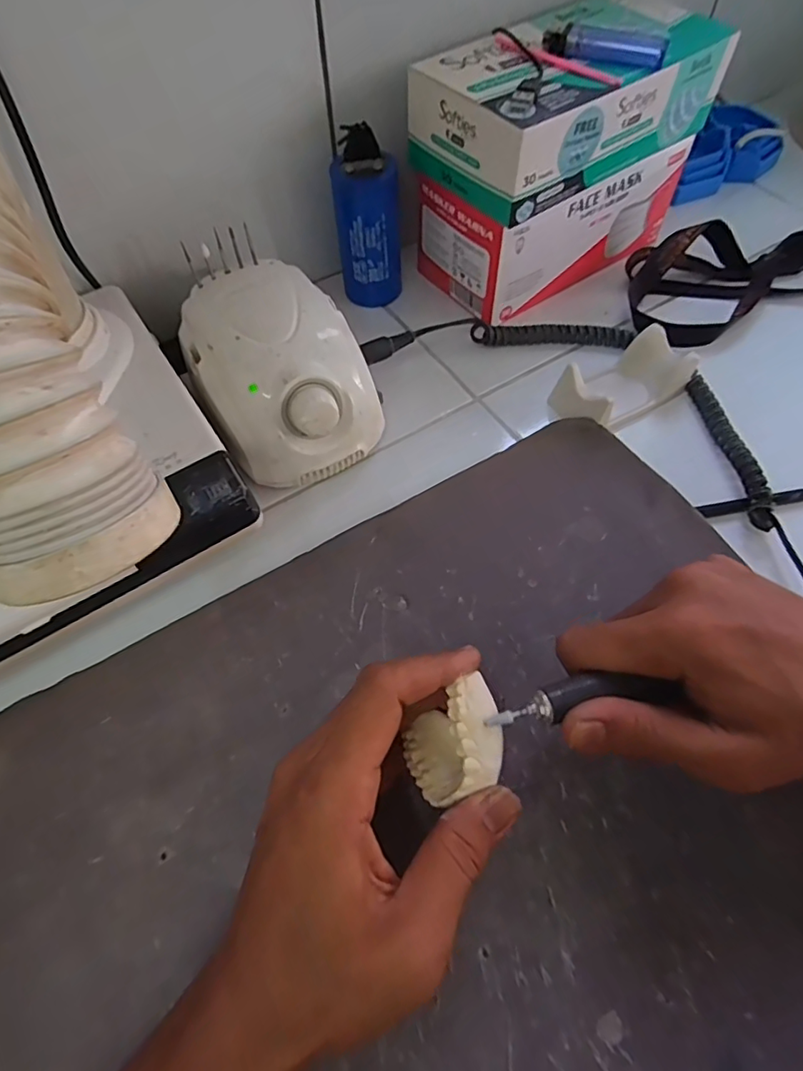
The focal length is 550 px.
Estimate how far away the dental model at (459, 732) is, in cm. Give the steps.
Edges: (448, 686), (495, 785)
True size ≈ 4.9 cm
Size in pixels = √((495 − 448)² + (785 − 686)²) = 110 px
Depth = focal length × true size / size in pixels = 550 × 4.9 / 110 = 24.5 cm
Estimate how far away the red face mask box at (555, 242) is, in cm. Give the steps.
Edges: (418, 256), (664, 220)
True size ≈ 20.9 cm
Size in pixels = √((664 − 418)² + (256 − 220)²) = 249 px
Depth = focal length × true size / size in pixels = 550 × 20.9 / 249 = 46.2 cm
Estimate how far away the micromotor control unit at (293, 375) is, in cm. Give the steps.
Edges: (229, 270), (333, 475)
True size ≈ 15.5 cm
Size in pixels = √((333 − 229)² + (475 − 270)²) = 230 px
Depth = focal length × true size / size in pixels = 550 × 15.5 / 230 = 37.1 cm
